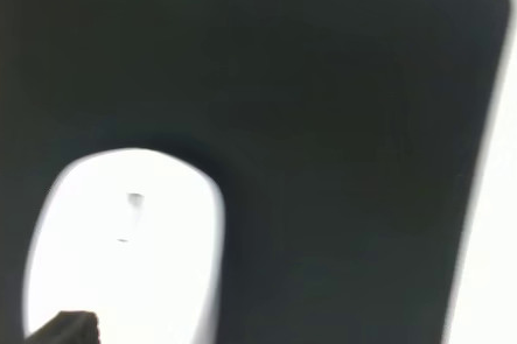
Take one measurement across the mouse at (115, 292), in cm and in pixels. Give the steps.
Actual size ≈ 7.3 cm
Opposite edges: (23, 283), (216, 302)
Size in the image = √((216 - 23)² + (302 - 283)²) = 194 px
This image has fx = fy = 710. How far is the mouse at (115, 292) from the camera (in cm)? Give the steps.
Depth = focal length · actual size / size in the image = 710 · 7.3 / 194 = 26.7 cm
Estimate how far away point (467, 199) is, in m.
0.273
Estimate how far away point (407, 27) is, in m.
0.268
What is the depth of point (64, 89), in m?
0.267
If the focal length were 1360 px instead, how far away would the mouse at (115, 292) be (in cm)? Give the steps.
Depth = focal length · actual size / size in the image = 1360 · 7.3 / 194 = 51.2 cm
